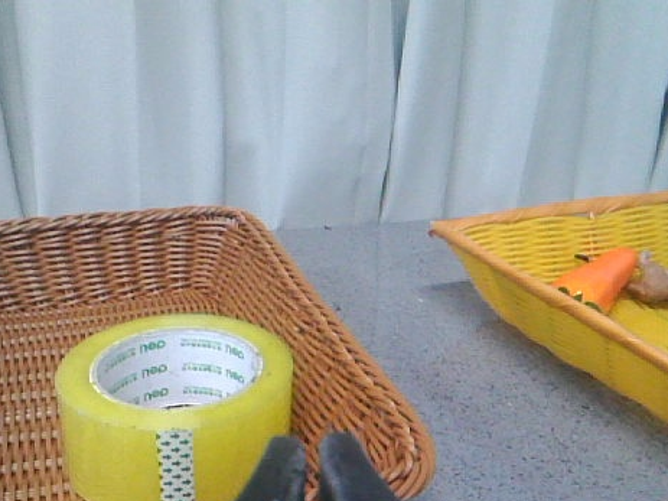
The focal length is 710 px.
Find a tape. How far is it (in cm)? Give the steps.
Pixel: (130, 429)
Edges: (62, 428), (290, 401)
Size in pixels = √((290 - 62)² + (428 - 401)²) = 230 px
True size ≈ 10.1 cm
Distance from the camera = focal length · true size / size in pixels = 710 · 10.1 / 230 = 31.2 cm
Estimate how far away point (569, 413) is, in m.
0.432
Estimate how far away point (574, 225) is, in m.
0.578
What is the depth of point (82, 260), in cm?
50.8
